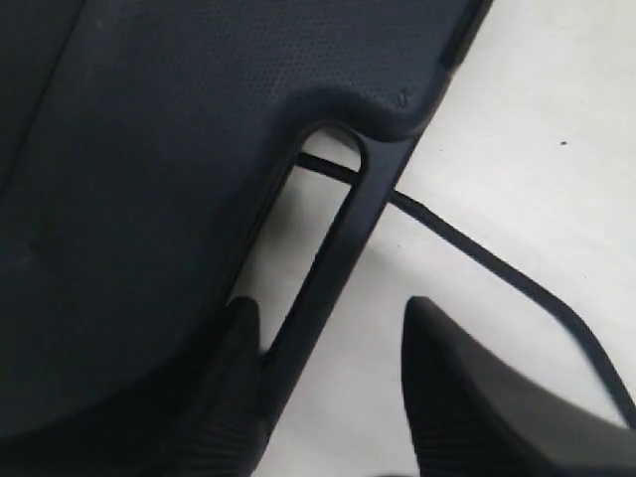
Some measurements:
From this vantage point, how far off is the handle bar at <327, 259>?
around 14.4 cm
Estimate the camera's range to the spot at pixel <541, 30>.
around 20.3 cm
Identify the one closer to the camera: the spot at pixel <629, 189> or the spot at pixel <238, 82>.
the spot at pixel <238, 82>
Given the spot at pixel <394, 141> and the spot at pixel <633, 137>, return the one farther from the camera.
the spot at pixel <633, 137>
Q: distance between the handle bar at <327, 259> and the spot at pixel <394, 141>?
around 3.9 cm
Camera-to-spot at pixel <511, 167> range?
around 20.5 cm
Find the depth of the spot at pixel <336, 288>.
around 14.5 cm
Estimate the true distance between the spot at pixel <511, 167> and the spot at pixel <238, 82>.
around 12.5 cm
